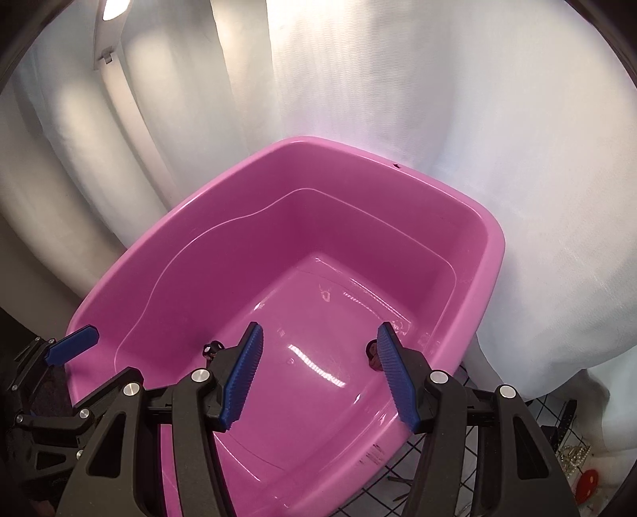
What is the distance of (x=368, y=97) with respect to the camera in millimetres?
171

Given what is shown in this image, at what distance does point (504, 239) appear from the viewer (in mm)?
149

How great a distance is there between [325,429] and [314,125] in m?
0.34

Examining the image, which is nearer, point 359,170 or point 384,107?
point 384,107

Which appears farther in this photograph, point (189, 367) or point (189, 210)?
point (189, 367)

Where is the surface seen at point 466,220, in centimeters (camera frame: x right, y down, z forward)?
(11.7, -3.2, 16.8)

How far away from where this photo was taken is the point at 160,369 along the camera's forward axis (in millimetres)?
250

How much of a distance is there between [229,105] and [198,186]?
14.9 centimetres

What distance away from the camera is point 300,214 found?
32.5cm

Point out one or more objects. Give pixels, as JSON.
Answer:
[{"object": "black wire grid", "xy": [376, 499]}]

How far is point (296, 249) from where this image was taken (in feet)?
1.18

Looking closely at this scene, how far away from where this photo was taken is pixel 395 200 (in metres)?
0.21

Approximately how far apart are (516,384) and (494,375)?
3.2 centimetres

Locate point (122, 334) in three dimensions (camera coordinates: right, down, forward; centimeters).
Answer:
(-22.1, 8.1, 20.1)

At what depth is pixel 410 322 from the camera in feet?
0.96

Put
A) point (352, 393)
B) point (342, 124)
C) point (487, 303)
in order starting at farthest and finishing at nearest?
point (352, 393) → point (342, 124) → point (487, 303)

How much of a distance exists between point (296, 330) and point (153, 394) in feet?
0.83

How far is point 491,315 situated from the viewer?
19.1 cm
